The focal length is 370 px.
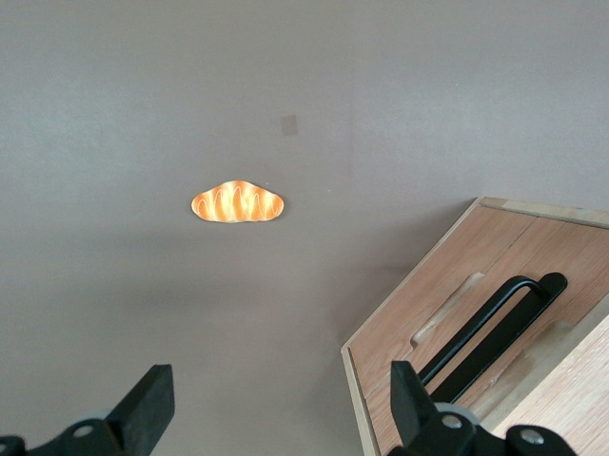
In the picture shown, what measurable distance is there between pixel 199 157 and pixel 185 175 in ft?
0.118

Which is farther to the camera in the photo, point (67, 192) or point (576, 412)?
point (67, 192)

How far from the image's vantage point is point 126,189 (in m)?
0.571

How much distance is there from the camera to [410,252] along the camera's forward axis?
592mm

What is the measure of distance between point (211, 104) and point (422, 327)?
435mm

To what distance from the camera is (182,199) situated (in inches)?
22.67

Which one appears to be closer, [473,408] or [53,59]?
[473,408]

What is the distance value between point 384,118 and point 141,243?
42.9cm

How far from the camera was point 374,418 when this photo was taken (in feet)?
1.354

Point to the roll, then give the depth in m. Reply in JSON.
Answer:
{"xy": [239, 202], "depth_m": 0.566}

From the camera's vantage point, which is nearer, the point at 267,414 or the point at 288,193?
the point at 288,193

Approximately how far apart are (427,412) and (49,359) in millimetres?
713

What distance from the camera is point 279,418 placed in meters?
0.652

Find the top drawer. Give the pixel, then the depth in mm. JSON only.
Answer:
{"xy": [432, 313], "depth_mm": 463}

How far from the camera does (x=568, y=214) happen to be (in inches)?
14.88

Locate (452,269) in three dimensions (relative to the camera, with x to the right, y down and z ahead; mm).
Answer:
(196, 49, 496)

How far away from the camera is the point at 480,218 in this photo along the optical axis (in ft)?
1.717

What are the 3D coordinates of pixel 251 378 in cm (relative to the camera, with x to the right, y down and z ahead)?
(-9.6, 25.2, 63.5)

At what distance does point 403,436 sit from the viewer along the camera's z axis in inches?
4.92
